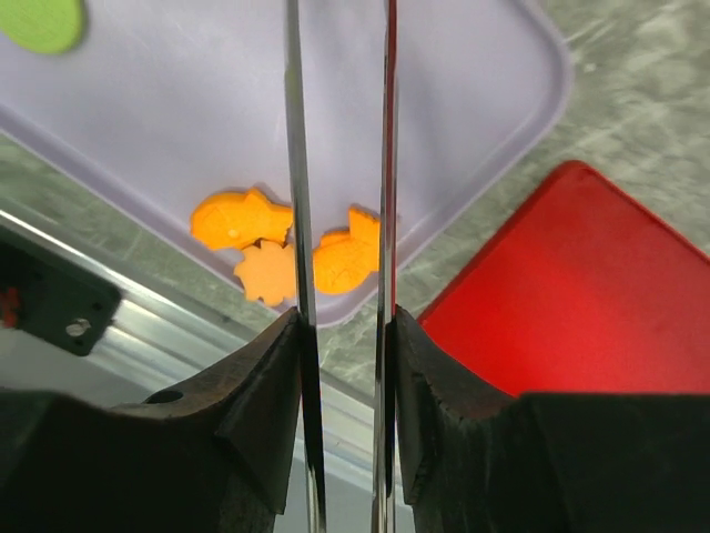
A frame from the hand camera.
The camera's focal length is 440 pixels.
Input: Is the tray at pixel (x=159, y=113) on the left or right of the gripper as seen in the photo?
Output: left
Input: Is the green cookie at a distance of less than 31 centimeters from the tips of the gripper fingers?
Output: yes
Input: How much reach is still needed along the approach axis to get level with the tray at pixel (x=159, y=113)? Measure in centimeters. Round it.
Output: 13 centimeters
